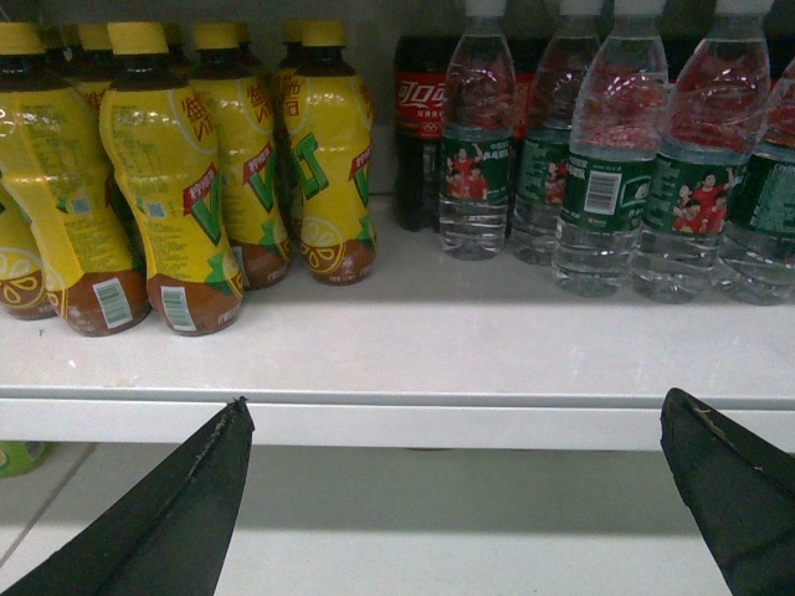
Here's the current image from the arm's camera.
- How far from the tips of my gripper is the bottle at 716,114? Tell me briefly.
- Distance from the claw tips to the bottle at 716,114 is estimated at 35.0 cm.
